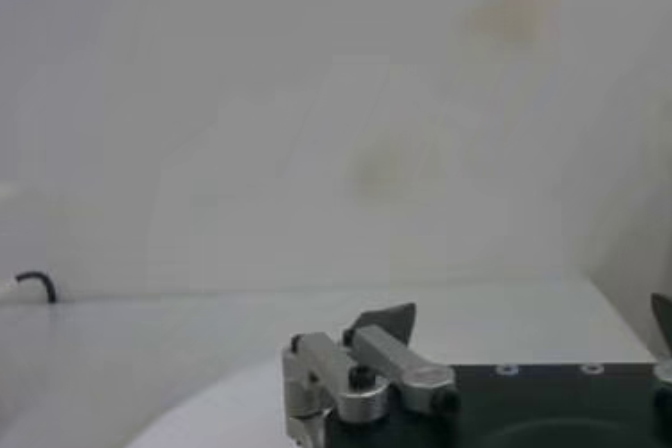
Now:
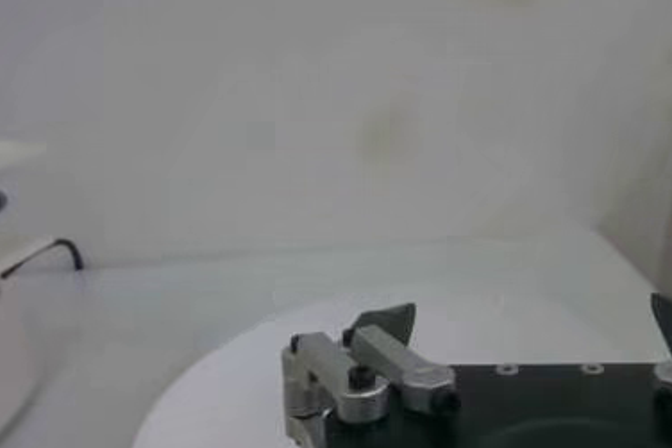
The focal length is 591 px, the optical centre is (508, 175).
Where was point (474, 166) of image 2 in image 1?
[467, 211]
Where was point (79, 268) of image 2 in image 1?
[52, 301]
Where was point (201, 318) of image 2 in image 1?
[174, 362]
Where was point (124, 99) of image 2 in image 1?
[113, 129]
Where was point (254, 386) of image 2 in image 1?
[220, 444]
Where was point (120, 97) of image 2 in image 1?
[110, 128]
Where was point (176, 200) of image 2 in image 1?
[159, 235]
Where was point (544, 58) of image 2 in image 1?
[542, 103]
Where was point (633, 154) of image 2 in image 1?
[629, 204]
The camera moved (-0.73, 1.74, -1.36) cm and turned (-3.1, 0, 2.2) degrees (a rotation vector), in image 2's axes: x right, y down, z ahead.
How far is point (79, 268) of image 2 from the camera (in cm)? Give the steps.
Match in image 1: (52, 301)
Lens distortion: too large to triangulate
Depth: about 67.3 cm
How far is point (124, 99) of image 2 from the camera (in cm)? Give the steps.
Match in image 1: (113, 129)
Lens distortion: small
Corrected for the turn = (113, 129) rotated by (3.1, 0, -2.2) degrees = (109, 112)
Disparity in x = 109 - 124 = -15 px
Pixels from centre = 109 - 508 = -399 px
Depth = (focal length * move right - pixels from centre * move ahead) / disparity = (591 * (-0.73) - (-399) * (-1.36)) / (-15) = (-431.43 - 542.64) / (-15) = -974.07 / (-15) = 64.9 cm
